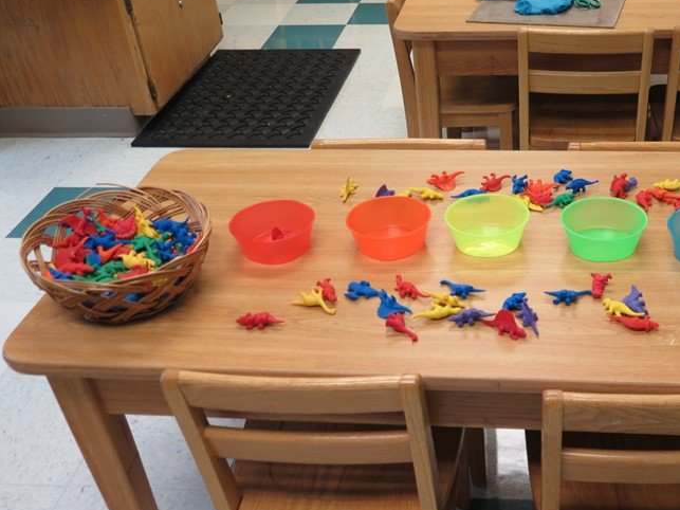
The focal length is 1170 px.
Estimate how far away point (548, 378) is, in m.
1.546
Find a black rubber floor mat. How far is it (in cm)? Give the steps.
Pixel: (252, 101)
Endpoints: (133, 139), (351, 69)
Apparent size = √((351 − 133)² + (139 − 69)²) = 229 px
Physical size ≈ 69.0 cm
Distance from the camera = focal length × physical size ÷ apparent size = 1170 × 69.0 ÷ 229 = 352.5 cm
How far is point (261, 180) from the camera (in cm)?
195.5
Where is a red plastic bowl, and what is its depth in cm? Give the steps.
Pixel: (264, 226)
Endpoints: (230, 232), (312, 226)
Apparent size = √((312 − 230)² + (232 − 226)²) = 82 px
Physical size ≈ 12.9 cm
Distance from the camera = focal length × physical size ÷ apparent size = 1170 × 12.9 ÷ 82 = 184.1 cm
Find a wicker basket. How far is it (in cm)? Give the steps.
Pixel: (121, 289)
Endpoints: (28, 272), (207, 238)
Apparent size = √((207 − 28)² + (272 − 238)²) = 182 px
Physical size ≈ 25.4 cm
Distance from the camera = focal length × physical size ÷ apparent size = 1170 × 25.4 ÷ 182 = 163.3 cm
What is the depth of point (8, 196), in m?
3.052
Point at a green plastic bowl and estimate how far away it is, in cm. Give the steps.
Pixel: (603, 228)
Endpoints: (564, 228), (646, 225)
Apparent size = √((646 − 564)² + (228 − 225)²) = 82 px
Physical size ≈ 12.9 cm
Distance from the camera = focal length × physical size ÷ apparent size = 1170 × 12.9 ÷ 82 = 184.1 cm
